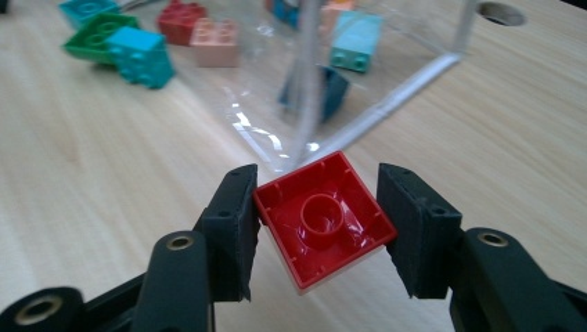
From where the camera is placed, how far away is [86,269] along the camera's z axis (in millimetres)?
143

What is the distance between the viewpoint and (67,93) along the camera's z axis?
0.21 m

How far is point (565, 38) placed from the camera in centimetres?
29.1

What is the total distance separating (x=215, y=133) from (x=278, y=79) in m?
0.07

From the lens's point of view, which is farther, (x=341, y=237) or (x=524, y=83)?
(x=524, y=83)

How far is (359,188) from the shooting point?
0.305 feet

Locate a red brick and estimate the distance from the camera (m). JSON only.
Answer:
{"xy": [323, 217], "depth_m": 0.095}

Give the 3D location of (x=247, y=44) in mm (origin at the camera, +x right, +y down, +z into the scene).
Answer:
(-39, -103, 255)

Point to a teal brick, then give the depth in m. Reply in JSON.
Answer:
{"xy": [141, 56], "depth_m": 0.195}

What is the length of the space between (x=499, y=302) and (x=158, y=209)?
0.15 meters

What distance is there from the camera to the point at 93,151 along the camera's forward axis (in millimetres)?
183

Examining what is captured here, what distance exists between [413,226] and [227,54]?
0.657 feet

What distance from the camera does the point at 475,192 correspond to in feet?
0.59

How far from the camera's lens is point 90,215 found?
15.9 centimetres

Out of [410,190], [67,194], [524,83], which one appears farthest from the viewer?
[524,83]

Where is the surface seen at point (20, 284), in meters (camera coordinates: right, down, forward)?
(-0.125, 0.054, 0.138)

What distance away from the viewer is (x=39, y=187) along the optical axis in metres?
0.17

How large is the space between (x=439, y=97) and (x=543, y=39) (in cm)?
15.8

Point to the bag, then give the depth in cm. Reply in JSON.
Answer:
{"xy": [360, 83], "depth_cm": 23.2}
